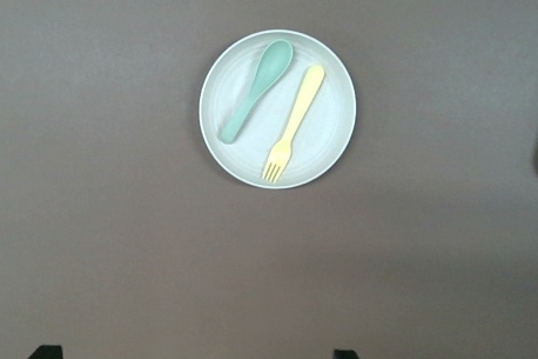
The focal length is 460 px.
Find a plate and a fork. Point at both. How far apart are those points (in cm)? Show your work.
Plate: pixel (323, 135), depth ≈ 60.4 cm
Fork: pixel (278, 157), depth ≈ 60.8 cm
Gap in the image plane ≈ 6.5 cm
Depth gap = 60.8 − 60.4 = 0.4 cm
Total distance = √(gap in the image plane² + depth gap²) = √(6.5² + 0.4²) = 6.5 cm
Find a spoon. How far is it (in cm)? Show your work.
Position in the image: (276, 57)
Edges: (232, 141), (285, 41)
Size in pixels = √((285 − 232)² + (141 − 41)²) = 113 px
True size ≈ 14.3 cm
Distance = focal length × true size / size in pixels = 460 × 14.3 / 113 = 58.2 cm
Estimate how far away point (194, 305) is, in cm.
65.5
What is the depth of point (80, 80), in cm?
61.1
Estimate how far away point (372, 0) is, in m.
0.577
